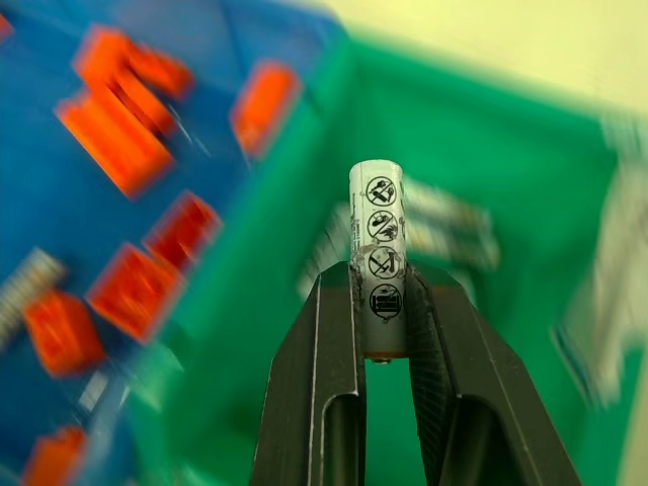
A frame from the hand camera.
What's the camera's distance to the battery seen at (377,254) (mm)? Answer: Close to 92 millimeters.
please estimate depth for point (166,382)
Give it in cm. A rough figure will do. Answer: Depth: 11 centimeters.
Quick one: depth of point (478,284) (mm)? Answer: About 182 millimeters.
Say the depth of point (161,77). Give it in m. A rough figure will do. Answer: 0.22 meters from the camera.
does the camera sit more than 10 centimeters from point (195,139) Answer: Yes.
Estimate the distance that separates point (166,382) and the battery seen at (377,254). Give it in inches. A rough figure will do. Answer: It comes to 3 inches.
